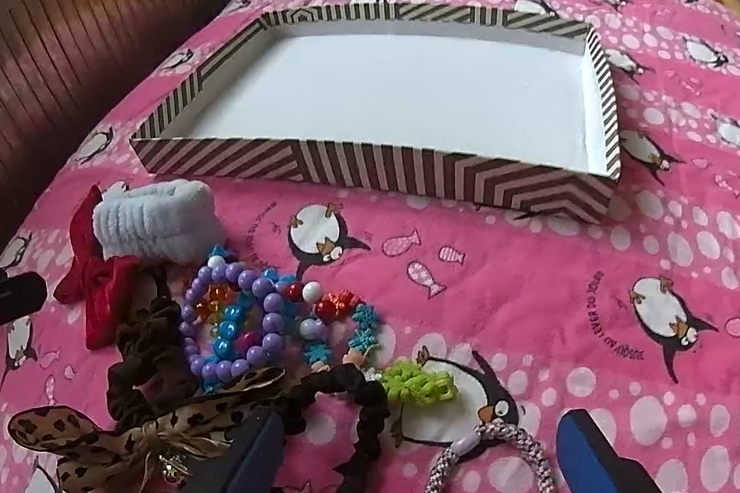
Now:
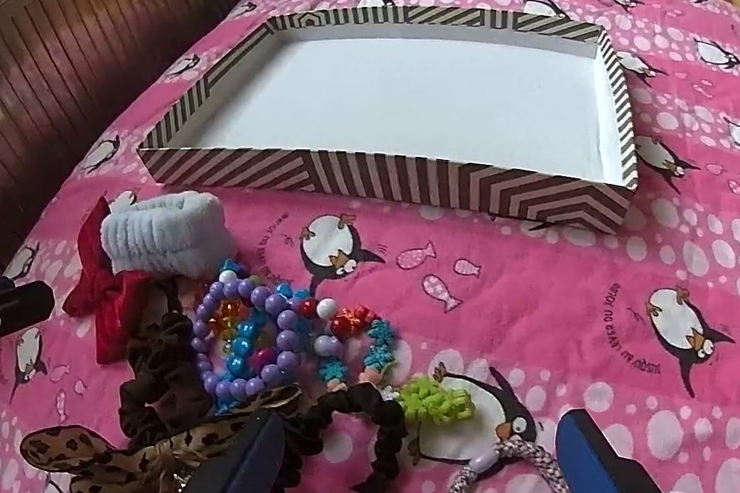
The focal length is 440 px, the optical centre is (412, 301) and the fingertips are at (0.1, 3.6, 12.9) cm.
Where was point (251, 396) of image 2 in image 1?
[236, 376]
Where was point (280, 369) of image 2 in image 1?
[265, 350]
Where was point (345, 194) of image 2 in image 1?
[333, 184]
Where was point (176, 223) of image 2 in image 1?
[167, 210]
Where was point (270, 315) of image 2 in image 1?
[257, 298]
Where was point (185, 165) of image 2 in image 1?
[176, 155]
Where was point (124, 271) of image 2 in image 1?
[114, 256]
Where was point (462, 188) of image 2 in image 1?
[447, 177]
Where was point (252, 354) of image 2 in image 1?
[238, 337]
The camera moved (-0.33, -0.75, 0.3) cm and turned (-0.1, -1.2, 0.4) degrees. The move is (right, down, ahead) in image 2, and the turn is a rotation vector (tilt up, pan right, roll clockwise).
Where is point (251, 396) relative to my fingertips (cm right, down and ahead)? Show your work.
Match in image 1: (236, 376)
Lens distortion: small
Corrected for the turn = (236, 376) rotated by (0.1, 1.2, -0.4) degrees = (247, 376)
Parallax in y = 376 − 396 = -20 px
Pixels from centre = 376 − 301 = 75 px
Depth = (focal length × move down − pixels from centre × move ahead) ÷ parallax = (440 × (-0.75) − 75 × 0.3) ÷ (-20) = (-330 − 22.5) ÷ (-20) = -352.5 ÷ (-20) = 17.6 cm
Right of the camera ≈ -6.9 cm
Down from the camera ≈ 4.0 cm
Offset = (right, down, depth) − fingertips = (-6.9, 4.0, 17.6) − (0.1, 3.6, 12.9) = (-7.0, 0.4, 4.7) cm
If I closed now, would that point be between the fingertips? no
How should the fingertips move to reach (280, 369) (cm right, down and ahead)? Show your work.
Match in image 1: (265, 350)
Lens distortion: small
Corrected for the turn = (265, 350) rotated by (0.1, 1.2, -0.4) degrees = (276, 350)
Parallax in y = 350 − 369 = -19 px
Pixels from centre = 350 − 301 = 49 px
Depth = (focal length × move down − pixels from centre × move ahead) ÷ parallax = (440 × (-0.75) − 49 × 0.3) ÷ (-19) = (-330 − 14.7) ÷ (-19) = -344.7 ÷ (-19) = 18.1 cm
Right of the camera ≈ -5.7 cm
Down from the camera ≈ 2.9 cm
Offset = (right, down, depth) − fingertips = (-5.7, 2.9, 18.1) − (0.1, 3.6, 12.9) = (-5.8, -0.7, 5.2) cm
If I closed now, would that point be between the fingertips? no
